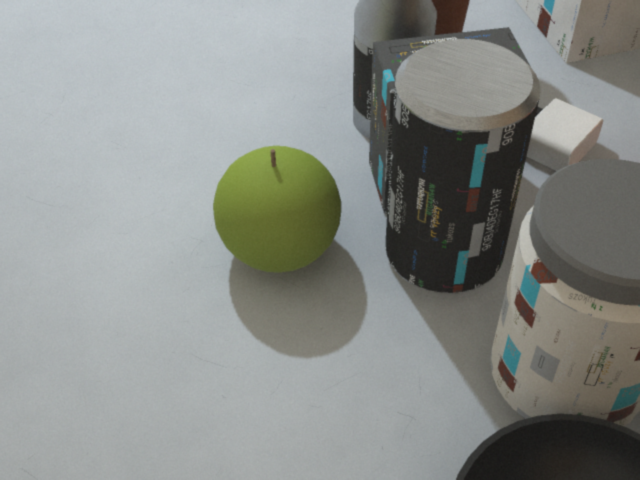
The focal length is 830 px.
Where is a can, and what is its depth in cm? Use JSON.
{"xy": [457, 161], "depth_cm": 37.2}
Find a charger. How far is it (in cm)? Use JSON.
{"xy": [562, 134], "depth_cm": 50.1}
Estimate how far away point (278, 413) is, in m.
0.400
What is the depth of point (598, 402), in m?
0.359
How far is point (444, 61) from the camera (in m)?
0.384
